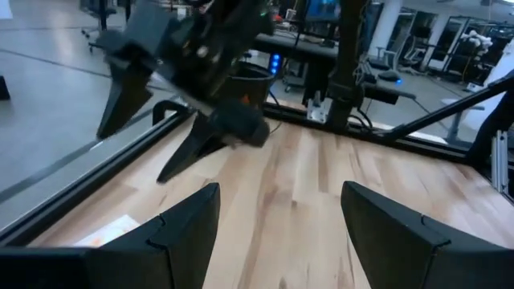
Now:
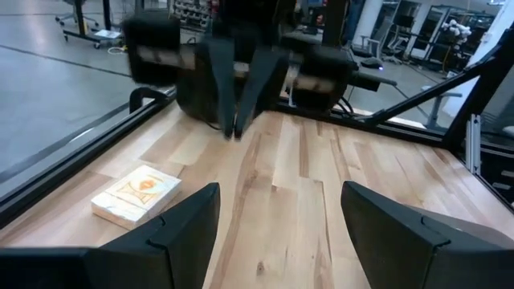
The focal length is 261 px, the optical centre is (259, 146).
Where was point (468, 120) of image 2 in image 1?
[494, 137]
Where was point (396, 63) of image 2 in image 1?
[413, 74]
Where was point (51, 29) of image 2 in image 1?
[77, 41]
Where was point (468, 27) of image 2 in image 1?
[489, 38]
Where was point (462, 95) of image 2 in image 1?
[484, 109]
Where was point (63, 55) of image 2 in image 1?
[88, 66]
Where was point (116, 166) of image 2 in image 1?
[142, 178]
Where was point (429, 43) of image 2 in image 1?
[447, 54]
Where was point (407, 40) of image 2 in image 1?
[424, 51]
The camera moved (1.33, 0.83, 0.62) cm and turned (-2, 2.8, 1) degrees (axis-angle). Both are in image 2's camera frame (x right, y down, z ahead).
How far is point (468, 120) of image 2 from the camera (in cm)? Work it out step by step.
In image 1: (494, 137)
Lens distortion: small
With the camera's turn undone = (494, 137) rotated by (2, -2.8, -1) degrees = (472, 125)
Disparity in y = 125 - 120 = 5 px, too small to triangulate
Depth by eye ≈ 63.5 cm
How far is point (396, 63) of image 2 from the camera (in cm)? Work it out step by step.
In image 1: (413, 74)
Lens distortion: small
With the camera's turn undone = (413, 74) rotated by (2, -2.8, -1) degrees = (396, 64)
Disparity in y = 64 - 63 = 1 px, too small to triangulate
Depth by eye ≈ 474.0 cm
